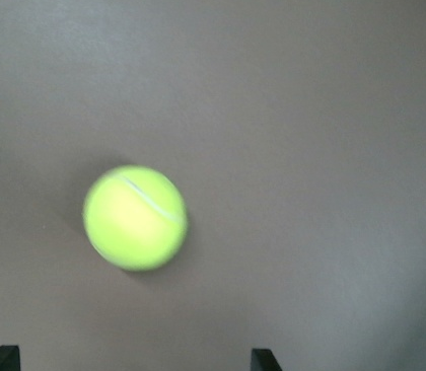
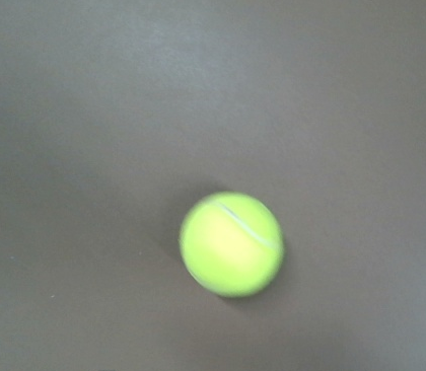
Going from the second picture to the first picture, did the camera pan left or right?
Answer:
right
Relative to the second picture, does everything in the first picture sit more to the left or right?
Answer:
left
